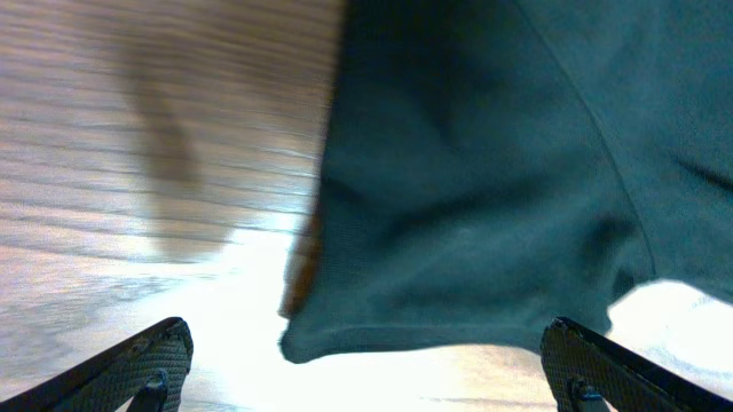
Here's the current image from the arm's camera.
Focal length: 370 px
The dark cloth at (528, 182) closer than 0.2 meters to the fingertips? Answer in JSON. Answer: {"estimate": true}
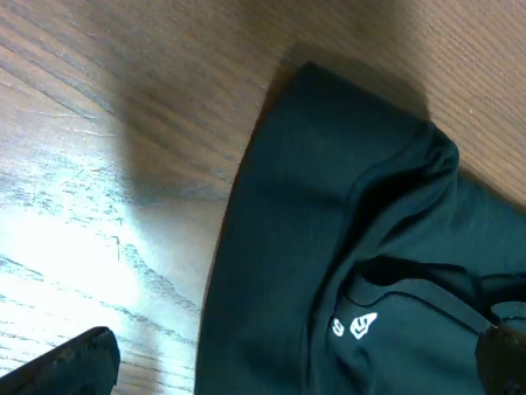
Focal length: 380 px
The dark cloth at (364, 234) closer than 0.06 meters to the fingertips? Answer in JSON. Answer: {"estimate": false}
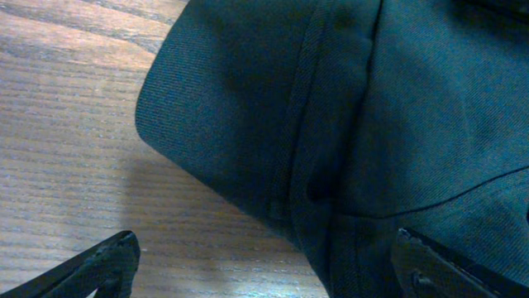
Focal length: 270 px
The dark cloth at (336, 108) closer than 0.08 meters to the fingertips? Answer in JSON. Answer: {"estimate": true}
